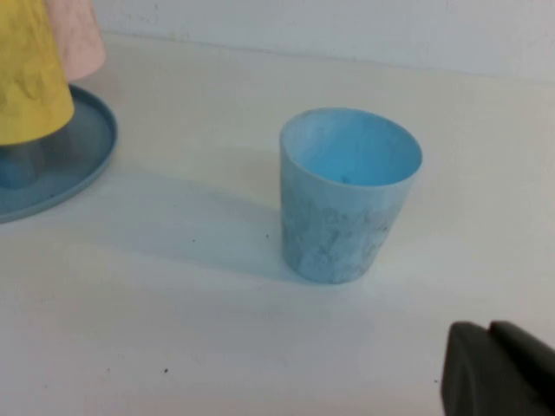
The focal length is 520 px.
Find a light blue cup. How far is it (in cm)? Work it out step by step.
Position in the image: (351, 162)
Endpoints: (351, 109), (351, 280)
Span in the image = 280 − 109 = 171 px
Physical span ≈ 10.6 cm
Depth = focal length × physical span ÷ span in the image = 520 × 10.6 ÷ 171 = 32.2 cm
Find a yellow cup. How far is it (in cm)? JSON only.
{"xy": [35, 97], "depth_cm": 30.2}
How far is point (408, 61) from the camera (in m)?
0.591
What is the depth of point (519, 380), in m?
0.091
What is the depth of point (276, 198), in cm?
39.1
